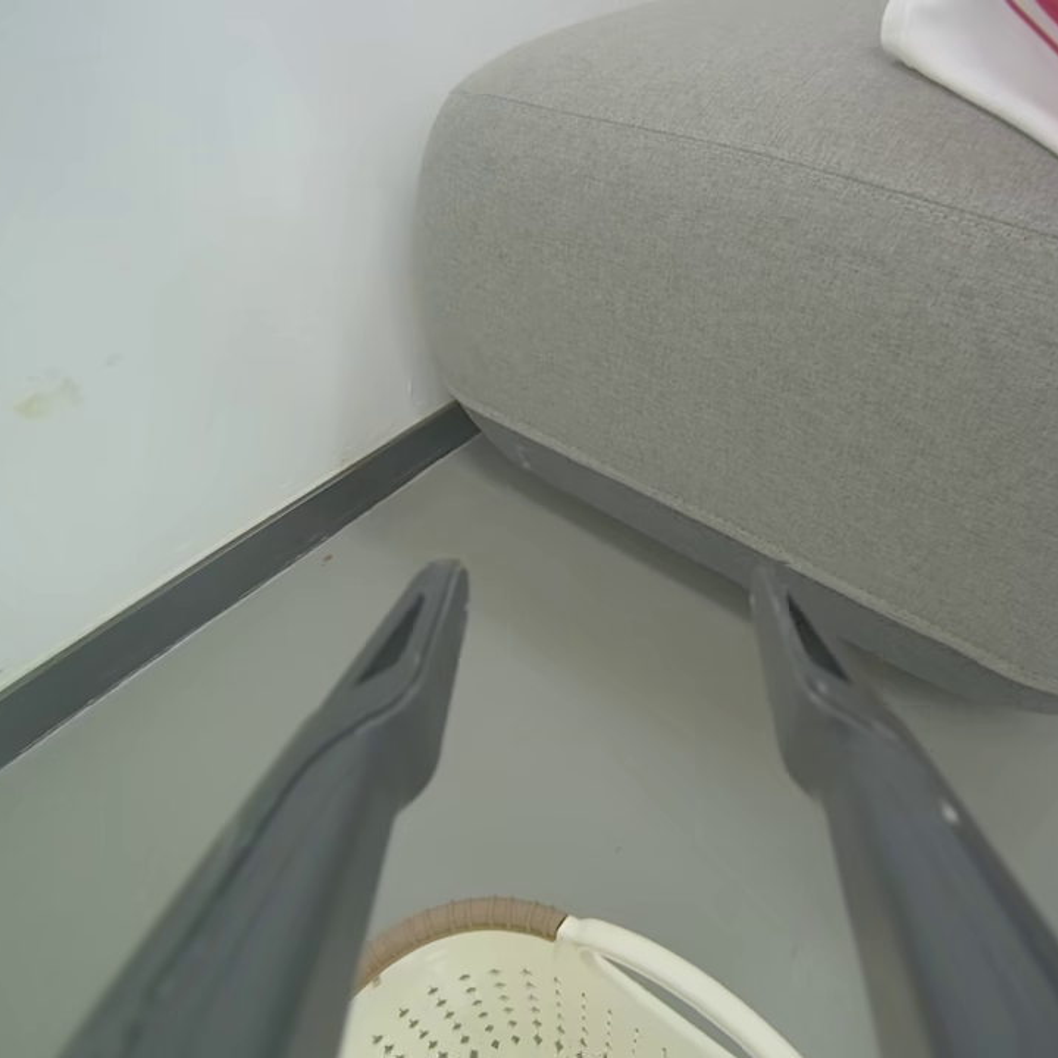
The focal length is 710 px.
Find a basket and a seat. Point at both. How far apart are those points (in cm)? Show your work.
Basket: at (482, 977), depth ~ 29.9 cm
Seat: at (911, 369), depth ~ 33.3 cm
Offset in the image plane ~ 33.2 cm
Depth offset = 33.3 - 29.9 = 3.4 cm
Total distance = sqrt(offset in the image plane**2 + depth offset**2) = sqrt(33.2**2 + 3.4**2) = 33.4 cm
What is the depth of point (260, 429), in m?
0.529
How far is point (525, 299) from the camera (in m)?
0.452
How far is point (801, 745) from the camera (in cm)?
10.5
